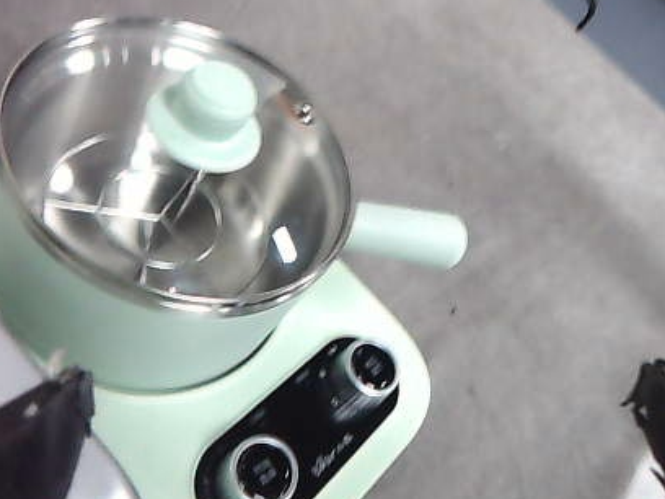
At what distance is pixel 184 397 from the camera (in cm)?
36.4

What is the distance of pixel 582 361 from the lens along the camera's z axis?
0.572 metres

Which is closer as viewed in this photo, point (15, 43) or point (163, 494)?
point (163, 494)

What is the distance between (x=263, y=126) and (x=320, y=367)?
134 millimetres

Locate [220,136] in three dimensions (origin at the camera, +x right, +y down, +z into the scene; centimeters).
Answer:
(-4.6, -4.7, 30.5)

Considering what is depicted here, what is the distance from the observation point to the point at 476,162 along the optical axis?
2.142 ft

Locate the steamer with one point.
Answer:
(168, 201)

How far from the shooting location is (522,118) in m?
0.722

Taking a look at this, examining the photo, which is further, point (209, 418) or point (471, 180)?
point (471, 180)

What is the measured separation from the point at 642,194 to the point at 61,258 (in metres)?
0.617

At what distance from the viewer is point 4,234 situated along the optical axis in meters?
0.315

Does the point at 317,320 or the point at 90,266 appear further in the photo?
the point at 317,320

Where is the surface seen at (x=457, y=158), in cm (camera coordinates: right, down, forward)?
(11.0, -8.0, 64.3)

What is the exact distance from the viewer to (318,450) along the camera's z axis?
375mm

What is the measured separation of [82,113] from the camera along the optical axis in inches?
13.56

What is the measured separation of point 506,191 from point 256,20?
0.264 meters

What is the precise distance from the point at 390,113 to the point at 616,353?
10.77 inches

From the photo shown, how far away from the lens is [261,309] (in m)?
0.310
